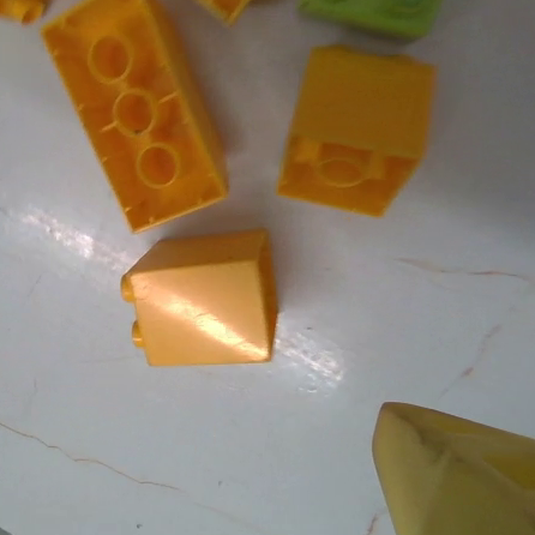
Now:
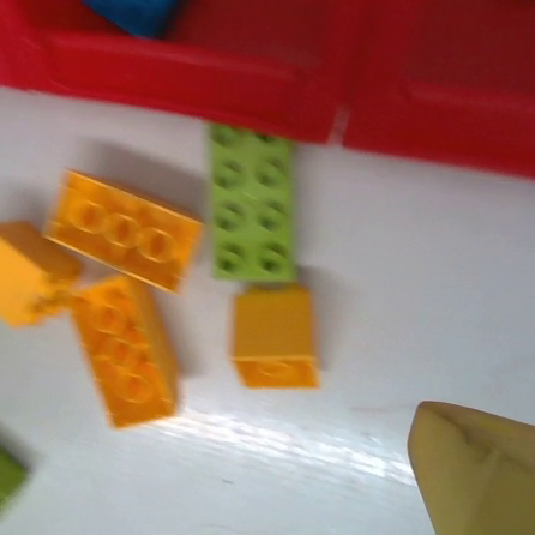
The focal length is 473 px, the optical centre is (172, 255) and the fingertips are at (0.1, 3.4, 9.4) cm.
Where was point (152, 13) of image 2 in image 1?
out of view
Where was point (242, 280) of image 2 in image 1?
[344, 22]
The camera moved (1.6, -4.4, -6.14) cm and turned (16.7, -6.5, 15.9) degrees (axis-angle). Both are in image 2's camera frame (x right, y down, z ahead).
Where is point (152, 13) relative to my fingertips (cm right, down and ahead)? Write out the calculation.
Match in image 1: out of view, so can't triangulate
Estimated depth ≈ 17.9 cm
Right of the camera = (x - centre x) × depth / focal length = (152 - 172) × 17.9 / 473 = -0.8 cm
Down from the camera = (y - centre y) × depth / focal length = (13 - 255) × 17.9 / 473 = -9.2 cm
Offset = (right, down, depth) - fingertips = (-0.8, -9.2, 17.9) - (0.1, 3.4, 9.4) = (-0.9, -12.6, 8.5) cm
Would the fingertips close on that exact spot? no
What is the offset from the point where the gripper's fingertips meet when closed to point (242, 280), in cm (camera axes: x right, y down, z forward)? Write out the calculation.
Match in image 1: (344, 22)
Lens distortion: small
With the camera's turn undone = (344, 22) rotated by (-16.7, 6.5, -15.9) degrees = (336, 127)
Disparity in y = 127 - 280 = -153 px
Pixels from centre = 127 - 255 = -128 px
Depth = (focal length × move down - pixels from centre × move ahead) / disparity = (473 × (-4.4) - (-128) × (-6.14)) / (-153) = (-2081.2 - 785.92) / (-153) = -2867.12 / (-153) = 18.7 cm
Right of the camera = (x - centre x) × depth / focal length = (242 - 172) × 18.7 / 473 = 2.8 cm
Down from the camera = (y - centre y) × depth / focal length = (280 - 255) × 18.7 / 473 = 1.0 cm
Offset = (right, down, depth) - fingertips = (2.8, 1.0, 18.7) - (0.1, 3.4, 9.4) = (2.7, -2.4, 9.3) cm
Would the fingertips close on that exact spot? no
